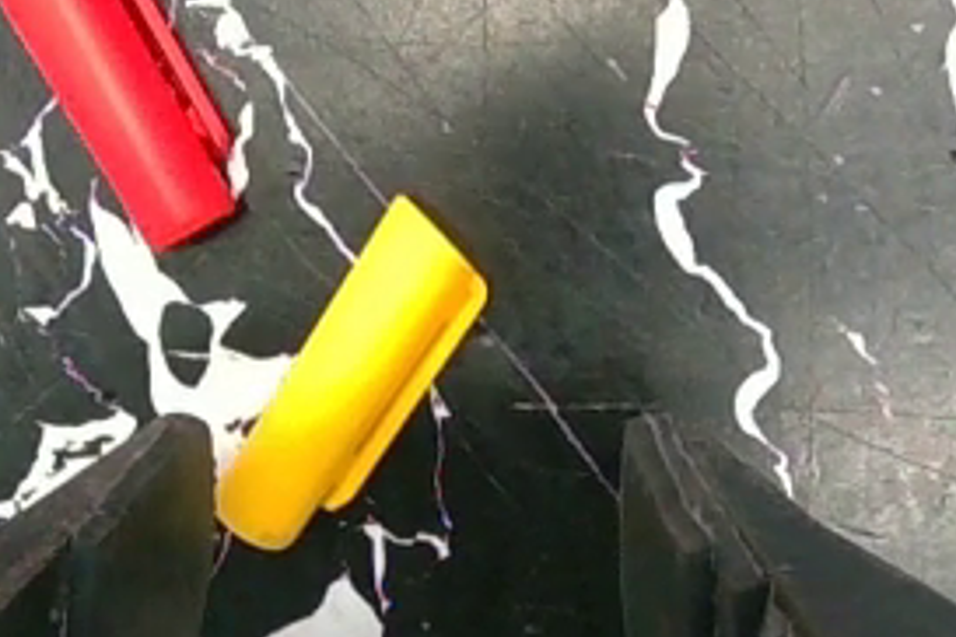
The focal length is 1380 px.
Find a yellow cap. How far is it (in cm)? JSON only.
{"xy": [404, 306], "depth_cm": 15.0}
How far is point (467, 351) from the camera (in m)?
0.160
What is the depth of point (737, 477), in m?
0.120
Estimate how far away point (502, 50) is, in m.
0.155
